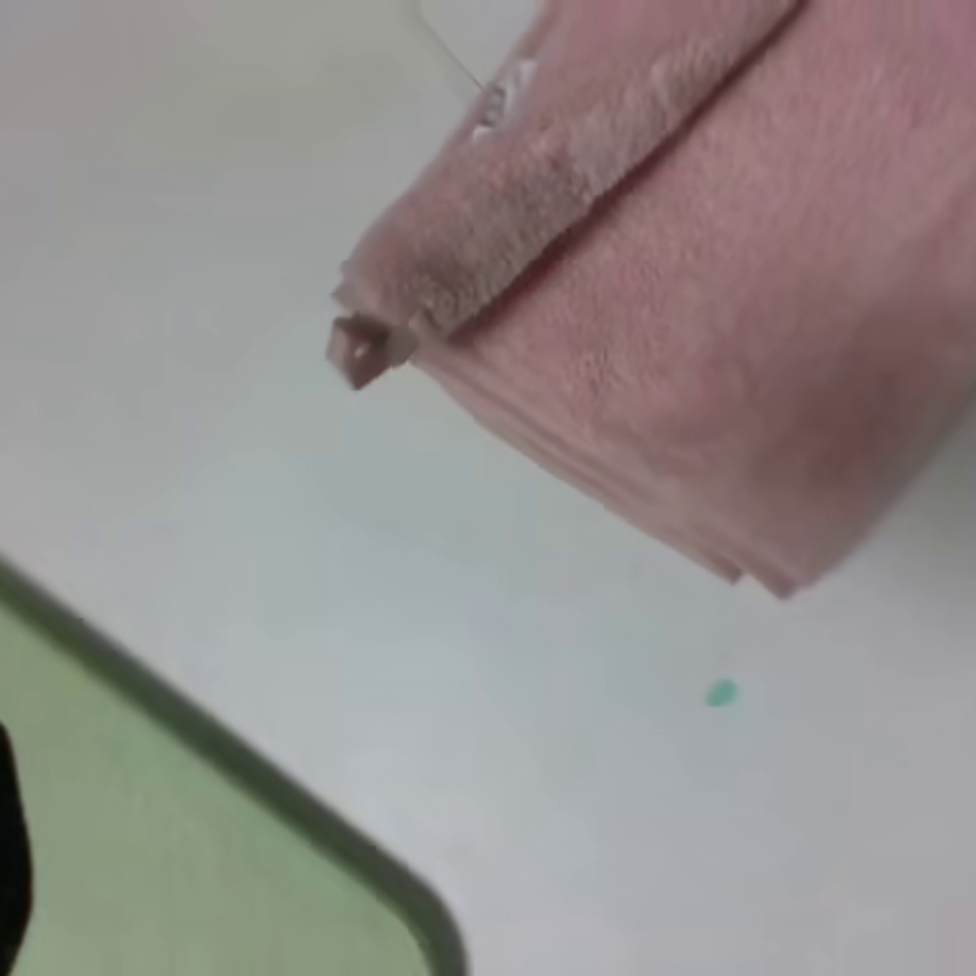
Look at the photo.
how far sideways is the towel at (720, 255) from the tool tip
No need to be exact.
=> Right 2 inches.
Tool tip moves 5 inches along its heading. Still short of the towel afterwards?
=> Yes.
